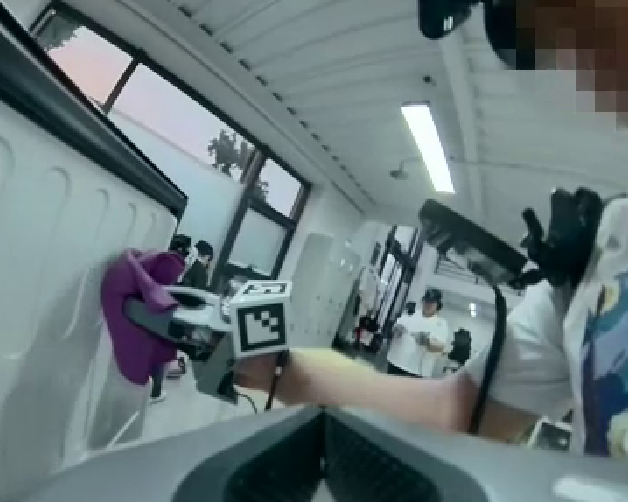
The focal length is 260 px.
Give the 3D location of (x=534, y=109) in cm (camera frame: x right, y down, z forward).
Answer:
(132.0, -89.4, 125.5)

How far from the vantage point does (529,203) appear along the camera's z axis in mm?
2125

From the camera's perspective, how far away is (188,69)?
5.813 feet

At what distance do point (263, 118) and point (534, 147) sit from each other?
2.163 meters

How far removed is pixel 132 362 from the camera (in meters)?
0.247

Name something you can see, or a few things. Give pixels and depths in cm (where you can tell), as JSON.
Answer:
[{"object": "cloth", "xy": [132, 348], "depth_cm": 24.7}, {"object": "door", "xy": [0, 315]}]

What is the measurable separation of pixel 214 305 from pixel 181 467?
0.258m

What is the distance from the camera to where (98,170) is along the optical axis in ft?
0.586

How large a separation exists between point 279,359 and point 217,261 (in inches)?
94.73

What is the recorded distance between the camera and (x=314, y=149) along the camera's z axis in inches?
107.05

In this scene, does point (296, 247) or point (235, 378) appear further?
point (296, 247)

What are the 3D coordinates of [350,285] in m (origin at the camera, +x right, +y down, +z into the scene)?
(0.463, 0.437, 3.285)

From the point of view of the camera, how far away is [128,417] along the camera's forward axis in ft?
0.964

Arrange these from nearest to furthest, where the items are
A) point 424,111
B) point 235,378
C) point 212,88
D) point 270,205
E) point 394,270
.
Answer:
point 235,378 < point 424,111 < point 212,88 < point 270,205 < point 394,270

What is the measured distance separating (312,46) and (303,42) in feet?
0.203

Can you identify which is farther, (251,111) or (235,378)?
(251,111)

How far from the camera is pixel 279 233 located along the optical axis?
305.7cm

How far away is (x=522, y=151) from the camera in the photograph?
63.93 inches
